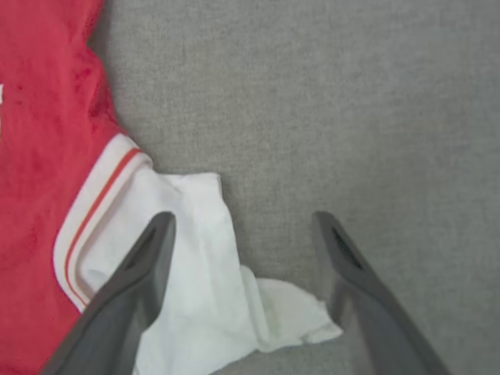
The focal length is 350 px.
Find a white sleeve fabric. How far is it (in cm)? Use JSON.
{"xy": [234, 314], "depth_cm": 16.0}
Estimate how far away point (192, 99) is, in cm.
17.8
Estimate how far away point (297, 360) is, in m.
0.17
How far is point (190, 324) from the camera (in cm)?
16.6
